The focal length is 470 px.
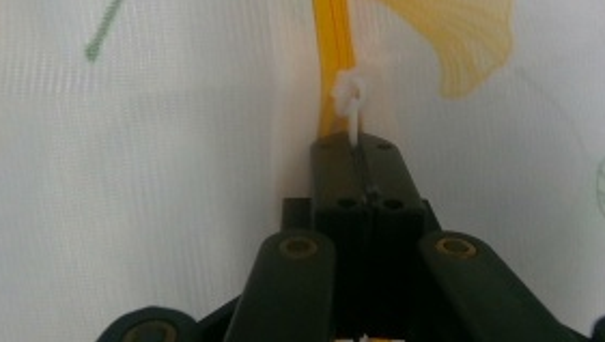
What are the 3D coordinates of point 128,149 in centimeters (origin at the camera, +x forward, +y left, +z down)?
(11.4, 4.3, -0.5)

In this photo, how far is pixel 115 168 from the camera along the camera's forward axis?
11.4 centimetres

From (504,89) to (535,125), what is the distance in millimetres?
13

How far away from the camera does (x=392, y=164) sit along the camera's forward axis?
0.290ft

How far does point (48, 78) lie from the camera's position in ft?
0.356

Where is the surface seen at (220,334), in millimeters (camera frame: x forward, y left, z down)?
(66, 11, 23)

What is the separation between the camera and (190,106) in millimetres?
115

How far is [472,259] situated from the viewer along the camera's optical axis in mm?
69

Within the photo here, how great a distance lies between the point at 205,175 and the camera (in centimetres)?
11.8

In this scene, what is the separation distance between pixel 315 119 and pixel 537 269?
0.077 meters

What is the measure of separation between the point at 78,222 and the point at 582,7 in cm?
13.7

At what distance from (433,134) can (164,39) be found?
71mm

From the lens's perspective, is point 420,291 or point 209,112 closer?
point 420,291

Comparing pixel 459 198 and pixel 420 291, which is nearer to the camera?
pixel 420 291

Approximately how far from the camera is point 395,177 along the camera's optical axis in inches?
3.32

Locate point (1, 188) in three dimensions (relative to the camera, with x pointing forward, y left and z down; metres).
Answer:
(0.111, 0.072, 0.004)

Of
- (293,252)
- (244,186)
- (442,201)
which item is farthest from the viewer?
(442,201)

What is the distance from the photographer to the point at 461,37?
0.116m

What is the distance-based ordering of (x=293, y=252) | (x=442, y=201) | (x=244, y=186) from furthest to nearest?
(x=442, y=201)
(x=244, y=186)
(x=293, y=252)

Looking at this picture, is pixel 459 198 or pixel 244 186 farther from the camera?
pixel 459 198

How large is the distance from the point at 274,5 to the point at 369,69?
2.5cm

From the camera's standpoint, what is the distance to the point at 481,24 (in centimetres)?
11.6
